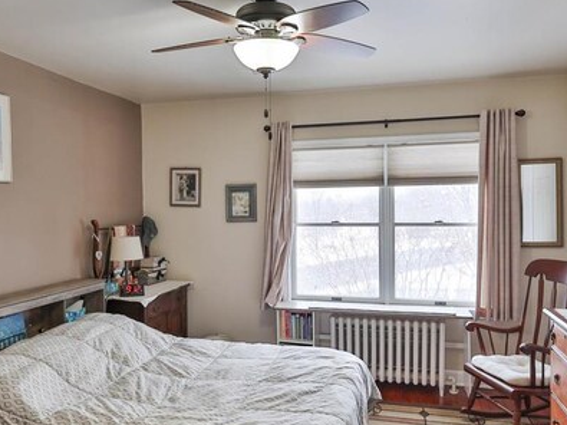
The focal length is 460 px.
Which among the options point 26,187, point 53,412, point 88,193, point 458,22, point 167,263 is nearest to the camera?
point 53,412

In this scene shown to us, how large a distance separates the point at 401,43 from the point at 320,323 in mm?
2442

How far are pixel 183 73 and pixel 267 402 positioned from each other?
2519mm

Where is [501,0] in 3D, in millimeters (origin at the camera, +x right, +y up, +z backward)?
(1099, 1068, -2390)

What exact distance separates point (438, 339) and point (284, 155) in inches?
79.8

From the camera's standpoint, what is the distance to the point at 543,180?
3809 mm

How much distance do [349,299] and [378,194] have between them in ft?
3.24

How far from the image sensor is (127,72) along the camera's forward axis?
3.51 m

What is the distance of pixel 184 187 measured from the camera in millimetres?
4502

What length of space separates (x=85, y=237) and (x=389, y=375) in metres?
2.77

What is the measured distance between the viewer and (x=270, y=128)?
13.9ft

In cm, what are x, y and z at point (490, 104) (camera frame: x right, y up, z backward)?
(169, 89, -387)

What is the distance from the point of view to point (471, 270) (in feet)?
13.2

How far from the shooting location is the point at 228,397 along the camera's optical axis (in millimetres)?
2253

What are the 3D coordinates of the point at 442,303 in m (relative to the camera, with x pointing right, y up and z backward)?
(1.37, -0.79, -4.02)

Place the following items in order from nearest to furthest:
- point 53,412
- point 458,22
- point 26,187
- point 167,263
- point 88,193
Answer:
point 53,412, point 458,22, point 26,187, point 88,193, point 167,263

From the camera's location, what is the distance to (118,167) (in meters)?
4.18

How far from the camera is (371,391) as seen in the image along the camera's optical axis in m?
2.81

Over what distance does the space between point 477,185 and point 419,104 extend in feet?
2.77

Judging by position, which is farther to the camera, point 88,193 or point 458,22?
point 88,193

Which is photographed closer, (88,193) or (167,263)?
(88,193)

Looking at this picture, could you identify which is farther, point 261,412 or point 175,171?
point 175,171

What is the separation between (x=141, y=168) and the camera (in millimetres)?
4564
